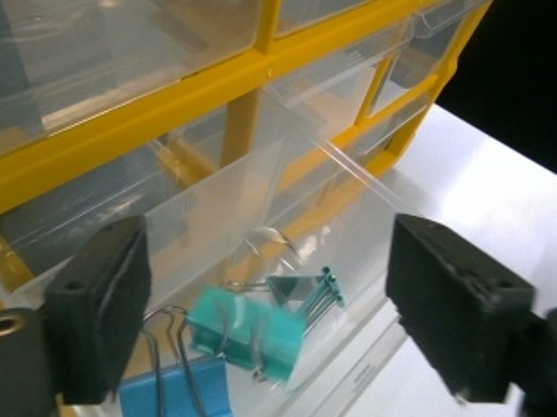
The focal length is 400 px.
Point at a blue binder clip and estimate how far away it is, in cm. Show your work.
Location: (175, 399)
Edges: (133, 377), (224, 362)
Size in the image = √((224 − 133)² + (377 − 362)²) = 92 px
Real size ≈ 3.3 cm
Depth = focal length × real size ÷ size in the image = 400 × 3.3 ÷ 92 = 14.3 cm
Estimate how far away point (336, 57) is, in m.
0.183
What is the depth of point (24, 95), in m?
0.099
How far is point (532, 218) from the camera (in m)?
0.410
